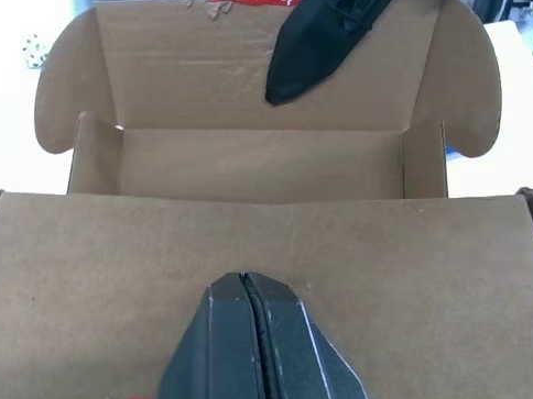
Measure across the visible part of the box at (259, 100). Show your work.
True size ≈ 24.6 cm
Edges: (35, 103), (498, 97)
Apparent size = √((498 − 35)² + (103 − 97)²) = 463 px
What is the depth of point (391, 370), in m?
0.096
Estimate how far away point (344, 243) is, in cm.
11.3
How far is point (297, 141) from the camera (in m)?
0.279
